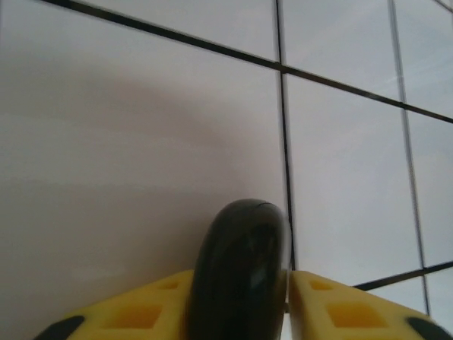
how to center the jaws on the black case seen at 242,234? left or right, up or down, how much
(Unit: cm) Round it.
0 cm to the left and 2 cm up, roughly.
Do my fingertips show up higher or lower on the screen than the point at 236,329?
In the picture, the fingertips appear higher than the point at 236,329.
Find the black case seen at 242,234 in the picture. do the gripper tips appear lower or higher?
The gripper tips are lower in the picture.
